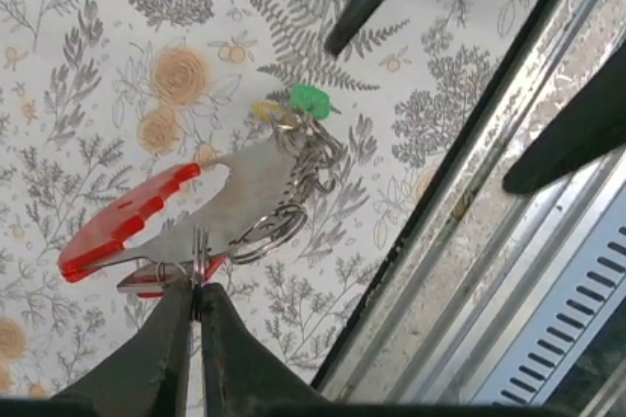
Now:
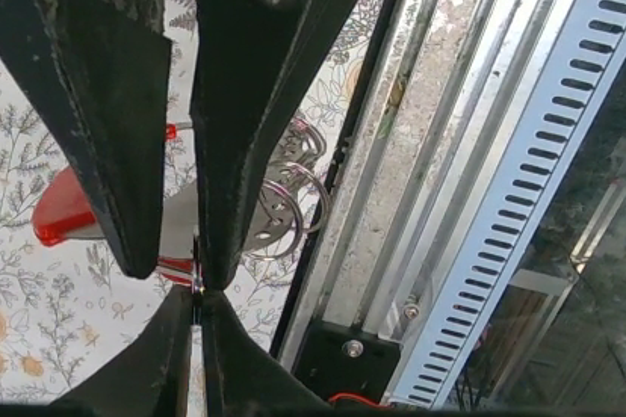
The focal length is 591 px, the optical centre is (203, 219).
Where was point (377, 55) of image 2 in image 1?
[449, 167]
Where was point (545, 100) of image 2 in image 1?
[599, 246]
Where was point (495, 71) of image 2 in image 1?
[558, 206]
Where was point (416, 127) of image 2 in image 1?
[474, 242]
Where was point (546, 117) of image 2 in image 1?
[599, 259]
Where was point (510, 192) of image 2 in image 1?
[552, 324]
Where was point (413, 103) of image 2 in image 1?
[475, 219]
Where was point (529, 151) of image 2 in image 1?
[578, 289]
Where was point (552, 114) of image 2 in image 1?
[605, 257]
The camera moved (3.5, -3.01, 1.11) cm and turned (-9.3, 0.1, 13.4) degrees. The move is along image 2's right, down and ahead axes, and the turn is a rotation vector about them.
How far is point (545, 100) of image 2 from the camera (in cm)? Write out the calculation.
Same point in image 1: (599, 246)
Lens distortion: too large to triangulate
Depth: about 34.7 cm
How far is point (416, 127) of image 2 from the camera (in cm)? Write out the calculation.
Same point in image 1: (474, 242)
Lens distortion: small
With the camera's turn undone = (474, 242) rotated by (9.3, -0.1, -13.4) degrees = (464, 82)
Parallax in x = 464 - 416 = 48 px
Pixels from centre = 464 - 203 = 261 px
Depth = (focal length * move right - pixels from centre * move ahead) / parallax = (591 * 3.5 - 261 * 1.11) / 48 = (2068.5 - 289.71) / 48 = 1778.79 / 48 = 37.1 cm
